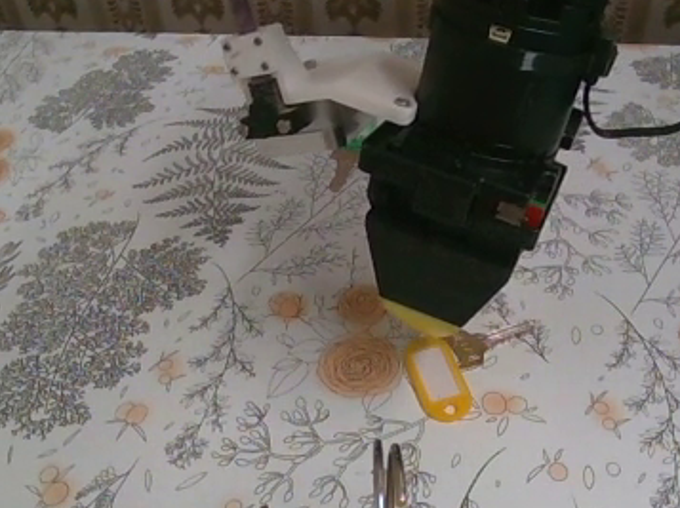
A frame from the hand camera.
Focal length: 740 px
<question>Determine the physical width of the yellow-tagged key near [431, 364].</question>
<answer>The width across the yellow-tagged key near [431, 364] works out to 0.023 m.</answer>
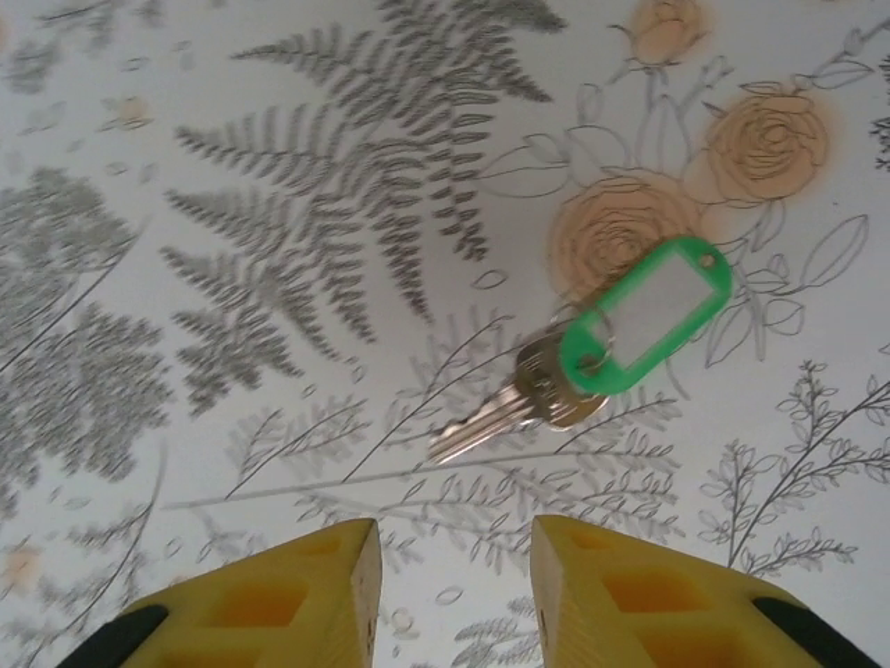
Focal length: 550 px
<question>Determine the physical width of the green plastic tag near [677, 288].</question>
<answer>The width across the green plastic tag near [677, 288] works out to 0.022 m.</answer>
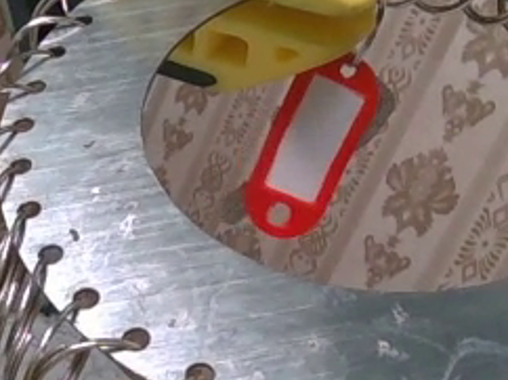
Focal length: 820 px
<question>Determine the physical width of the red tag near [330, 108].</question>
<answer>The width across the red tag near [330, 108] works out to 0.020 m.</answer>
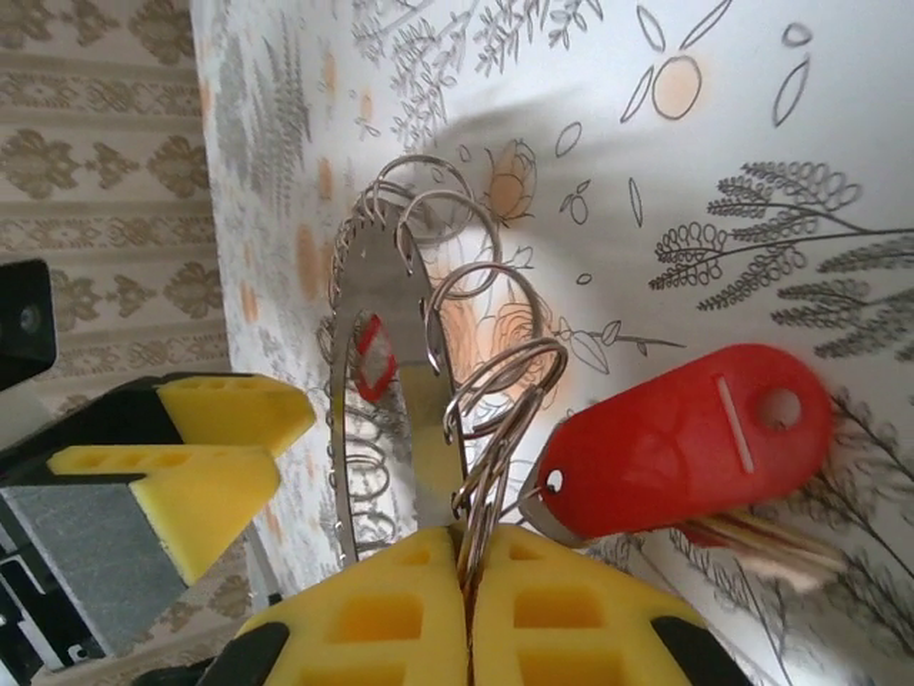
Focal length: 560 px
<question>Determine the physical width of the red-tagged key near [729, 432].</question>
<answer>The width across the red-tagged key near [729, 432] works out to 0.020 m.</answer>
